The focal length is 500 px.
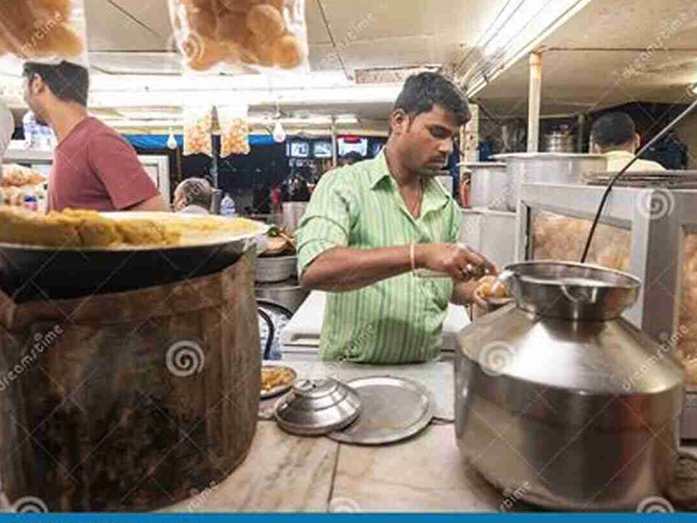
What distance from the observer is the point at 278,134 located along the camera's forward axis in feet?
20.5

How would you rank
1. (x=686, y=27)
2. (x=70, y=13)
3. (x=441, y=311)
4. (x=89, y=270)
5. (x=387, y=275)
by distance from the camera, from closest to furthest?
1. (x=89, y=270)
2. (x=70, y=13)
3. (x=387, y=275)
4. (x=441, y=311)
5. (x=686, y=27)

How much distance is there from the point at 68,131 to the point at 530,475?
1198 millimetres

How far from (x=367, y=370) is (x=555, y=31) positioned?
7.21ft

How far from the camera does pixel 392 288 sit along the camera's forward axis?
1342 mm

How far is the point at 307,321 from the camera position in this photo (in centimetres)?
190

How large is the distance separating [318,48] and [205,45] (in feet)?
9.87

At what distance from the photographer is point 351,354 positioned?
132 centimetres

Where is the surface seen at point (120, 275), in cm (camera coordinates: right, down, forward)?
(-28, 2, 62)

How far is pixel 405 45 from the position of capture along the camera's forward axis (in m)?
3.38

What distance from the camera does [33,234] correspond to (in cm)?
57

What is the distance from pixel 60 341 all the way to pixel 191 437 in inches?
8.1

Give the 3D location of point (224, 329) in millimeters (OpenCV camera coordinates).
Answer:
(-172, 94, 709)

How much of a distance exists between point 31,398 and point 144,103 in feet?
18.8

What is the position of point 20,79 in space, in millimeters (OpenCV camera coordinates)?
(-739, -411, 1168)

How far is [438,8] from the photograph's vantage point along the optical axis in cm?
263

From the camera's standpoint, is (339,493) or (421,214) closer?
(339,493)

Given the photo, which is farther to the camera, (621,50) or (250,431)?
(621,50)

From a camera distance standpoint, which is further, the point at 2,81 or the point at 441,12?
the point at 441,12

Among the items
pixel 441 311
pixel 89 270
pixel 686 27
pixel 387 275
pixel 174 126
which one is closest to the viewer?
pixel 89 270

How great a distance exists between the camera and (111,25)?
3005 mm

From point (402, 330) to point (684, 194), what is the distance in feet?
2.48

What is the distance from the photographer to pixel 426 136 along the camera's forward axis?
4.30 ft
